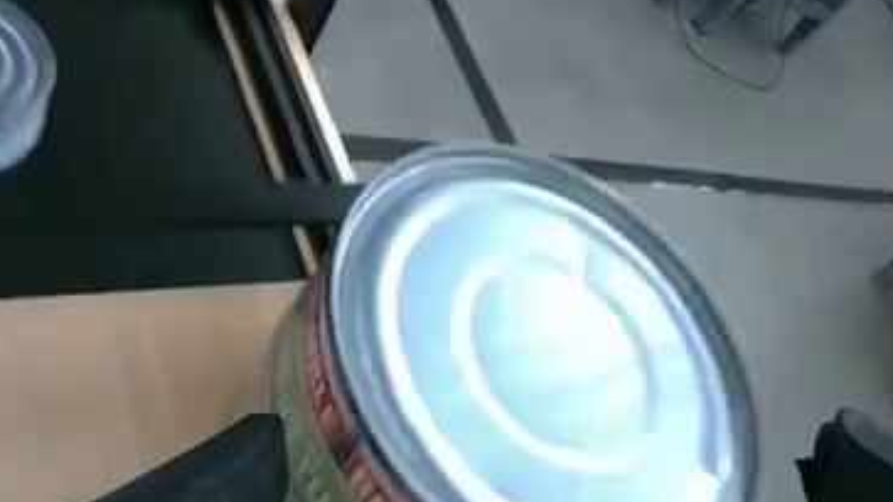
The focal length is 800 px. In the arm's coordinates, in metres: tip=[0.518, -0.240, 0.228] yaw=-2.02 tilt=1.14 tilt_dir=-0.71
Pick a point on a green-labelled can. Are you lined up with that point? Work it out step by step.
Green-labelled can: pixel (527, 409)
Spot straight below the gripper: (534, 478)
Error right in the image: about -0.001 m
Error up in the image: about 0.011 m
Image right, in the arm's axes = (cos(yaw), sin(yaw)) = (cos(-2.02), sin(-2.02)) = (-0.434, -0.901)
Image up, in the arm's axes = (-sin(yaw), cos(yaw)) = (0.901, -0.434)
Move = error right * image right + error up * image up = -0.001 * (-0.434, -0.901) + 0.011 * (0.901, -0.434) = (0.010, -0.004) m
Target = tip + move = (0.518, -0.240) + (0.010, -0.004) = (0.528, -0.244) m
Distance to move = sqrt(0.010^2 + (-0.004)^2) = 0.011 m
Lined up (within 0.02 m)? 0.011 < 0.02, so yes
